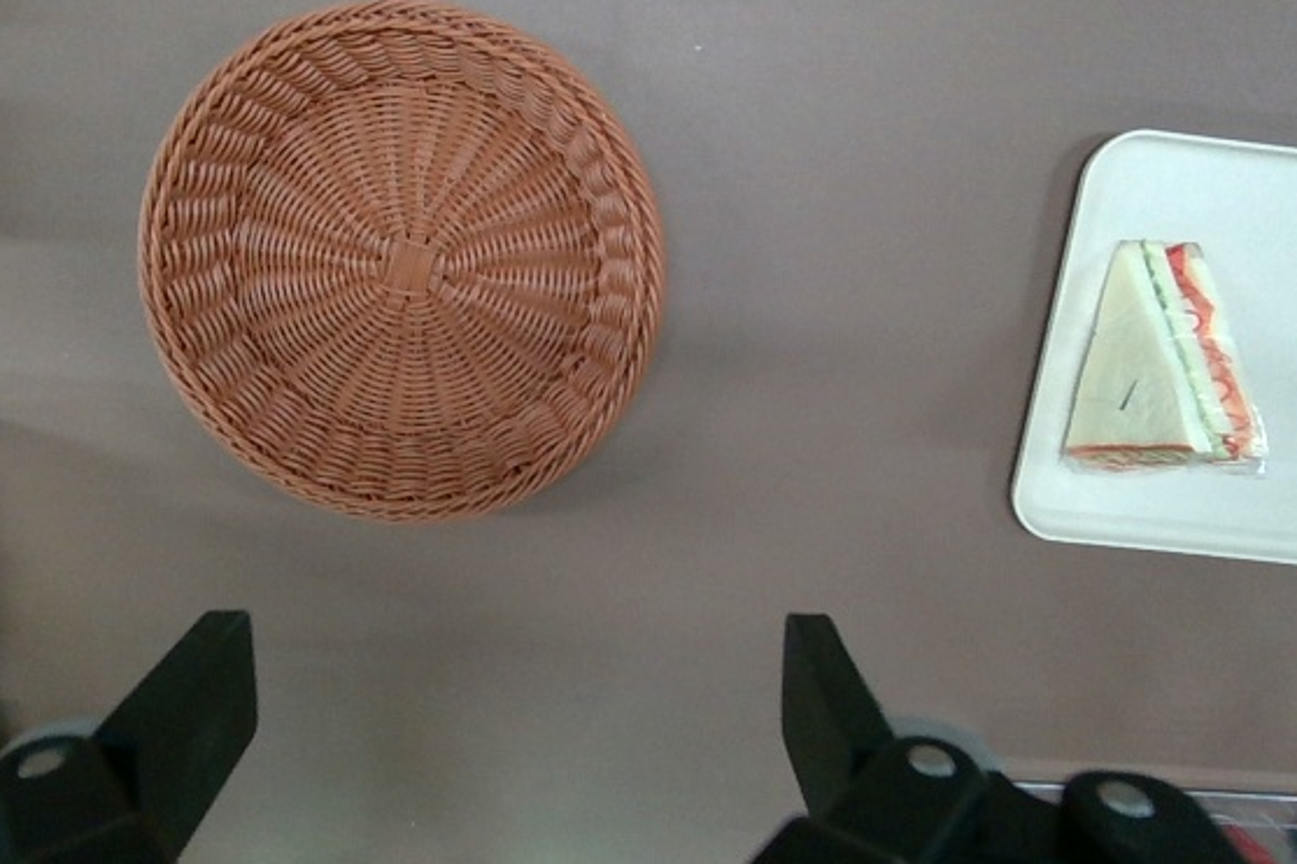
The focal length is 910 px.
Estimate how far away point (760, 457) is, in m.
0.586
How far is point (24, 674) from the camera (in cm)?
61.3
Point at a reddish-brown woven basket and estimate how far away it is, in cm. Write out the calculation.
Location: (404, 243)
Edge pixels: (145, 195), (658, 323)
Apparent size = sqrt((658 - 145)^2 + (323 - 195)^2) = 529 px
Actual size ≈ 29.0 cm
Depth = focal length * actual size / apparent size = 910 * 29.0 / 529 = 49.9 cm
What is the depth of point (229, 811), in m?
0.638
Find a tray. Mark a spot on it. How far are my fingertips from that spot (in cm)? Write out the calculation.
Where the fingertips would meet: at (526, 627), depth ≈ 16.3 cm
Tray: at (1251, 203), depth ≈ 55.3 cm
Forward = object depth - fingertip depth = 55.3 - 16.3 = 39.0 cm
Right of the fingertips ≈ 41.8 cm
Down from the fingertips ≈ -13.5 cm
Distance = sqrt(forward^2 + right^2 + down^2) = sqrt(39.0^2 + 41.8^2 + (-13.5)^2) = 58.7 cm
